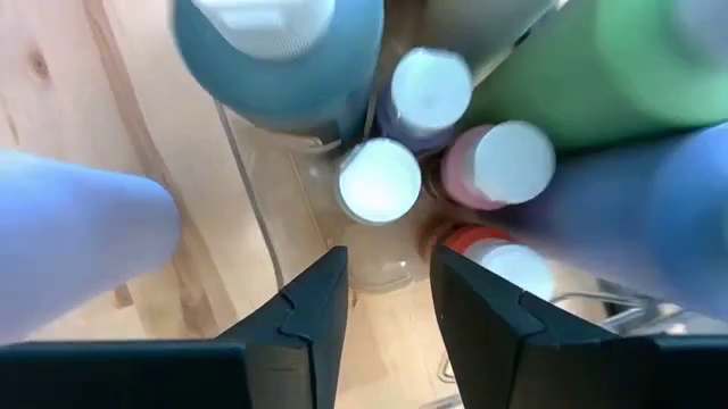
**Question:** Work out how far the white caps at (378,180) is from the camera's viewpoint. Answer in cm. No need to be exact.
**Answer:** 12

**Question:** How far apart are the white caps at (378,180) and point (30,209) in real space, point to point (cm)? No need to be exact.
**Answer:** 11

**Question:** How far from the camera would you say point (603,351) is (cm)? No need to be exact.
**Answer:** 4

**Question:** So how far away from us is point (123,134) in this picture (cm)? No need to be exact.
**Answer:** 22

